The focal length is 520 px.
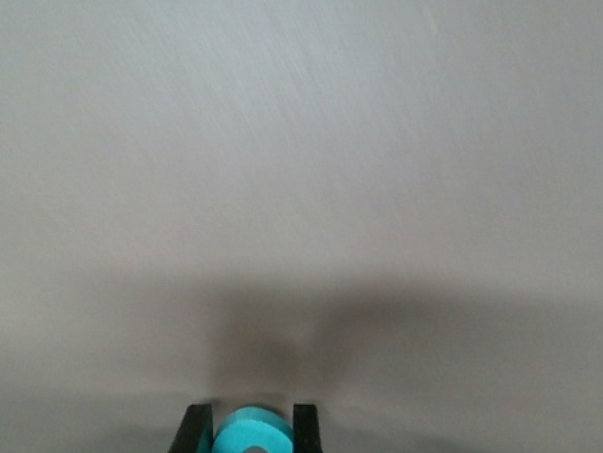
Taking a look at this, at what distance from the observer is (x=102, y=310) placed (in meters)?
0.160

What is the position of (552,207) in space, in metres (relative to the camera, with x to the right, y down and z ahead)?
(0.074, -0.006, 0.155)

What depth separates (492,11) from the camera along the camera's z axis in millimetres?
151

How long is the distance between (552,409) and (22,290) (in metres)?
0.170

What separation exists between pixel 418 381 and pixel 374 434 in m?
0.022

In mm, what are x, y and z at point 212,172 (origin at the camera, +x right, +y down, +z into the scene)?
(-27, -16, 156)

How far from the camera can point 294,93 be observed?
154 mm

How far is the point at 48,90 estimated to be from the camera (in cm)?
15.5

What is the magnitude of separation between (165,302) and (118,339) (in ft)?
0.065

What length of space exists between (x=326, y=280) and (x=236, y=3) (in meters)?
0.086

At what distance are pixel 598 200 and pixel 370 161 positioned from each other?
68mm

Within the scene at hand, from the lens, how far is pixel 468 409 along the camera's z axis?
0.527 feet

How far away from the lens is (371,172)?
0.155 metres

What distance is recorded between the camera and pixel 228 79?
0.154 m

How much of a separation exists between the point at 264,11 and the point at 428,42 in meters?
0.048

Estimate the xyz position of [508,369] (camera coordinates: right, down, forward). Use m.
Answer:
(0.063, 0.044, 0.159)

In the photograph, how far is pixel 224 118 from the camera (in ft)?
0.507

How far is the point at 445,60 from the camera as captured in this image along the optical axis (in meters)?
0.152
